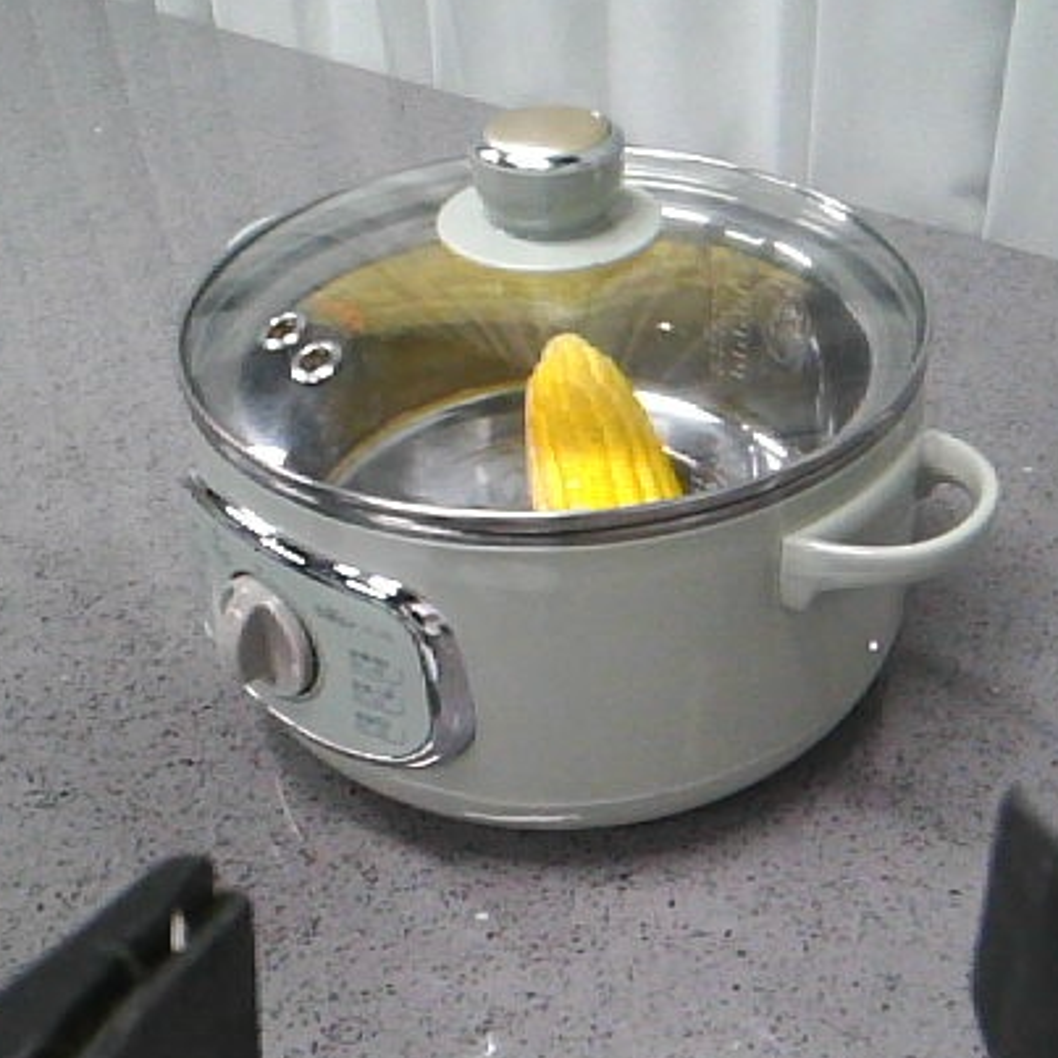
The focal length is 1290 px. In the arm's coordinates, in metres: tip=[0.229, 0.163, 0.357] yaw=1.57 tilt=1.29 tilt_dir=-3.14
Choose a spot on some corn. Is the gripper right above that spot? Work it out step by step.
Corn: at (594, 444)
Where the gripper would land: below the picture
Gap right in the picture ~ -0.006 m
Gap up in the picture ~ 0.303 m
Picture right, in the arm's axes = (cos(yaw), sin(yaw)) = (cos(1.57), sin(1.57)) = (0.001, 1.000)
Picture up, in the arm's axes = (-sin(yaw), cos(yaw)) = (-1.000, 0.001)
Move = gap right * picture right + gap up * picture up = -0.006 * (0.001, 1.000) + 0.303 * (-1.000, 0.001) = (-0.303, -0.006) m
Target = tip + move = (0.229, 0.163) + (-0.303, -0.006) = (-0.074, 0.157) m
Distance to move = sqrt((-0.303)**2 + (-0.006)**2) = 0.303 m
Lined up (within 0.02 m)? 0.303 >= 0.02, so no
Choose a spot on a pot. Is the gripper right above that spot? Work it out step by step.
Pot: at (494, 660)
Where the gripper would land: below the picture
Gap right in the picture ~ -0.034 m
Gap up in the picture ~ 0.196 m
Picture right, in the arm's axes = (cos(yaw), sin(yaw)) = (cos(1.57), sin(1.57)) = (0.001, 1.000)
Picture up, in the arm's axes = (-sin(yaw), cos(yaw)) = (-1.000, 0.001)
Move = gap right * picture right + gap up * picture up = -0.034 * (0.001, 1.000) + 0.196 * (-1.000, 0.001) = (-0.196, -0.034) m
Target = tip + move = (0.229, 0.163) + (-0.196, -0.034) = (0.033, 0.129) m
Distance to move = sqrt((-0.196)**2 + (-0.034)**2) = 0.199 m
Lined up (within 0.02 m)? 0.199 >= 0.02, so no
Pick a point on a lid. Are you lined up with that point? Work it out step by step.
Lid: at (815, 305)
Where the gripper would land: below the picture
Gap right in the picture ~ 0.074 m
Gap up in the picture ~ 0.347 m
Picture right, in the arm's axes = (cos(yaw), sin(yaw)) = (cos(1.57), sin(1.57)) = (0.001, 1.000)
Picture up, in the arm's axes = (-sin(yaw), cos(yaw)) = (-1.000, 0.001)
Move = gap right * picture right + gap up * picture up = 0.074 * (0.001, 1.000) + 0.347 * (-1.000, 0.001) = (-0.347, 0.074) m
Target = tip + move = (0.229, 0.163) + (-0.347, 0.074) = (-0.118, 0.237) m
Distance to move = sqrt((-0.347)**2 + 0.074**2) = 0.355 m
Lined up (within 0.02 m)? 0.355 >= 0.02, so no
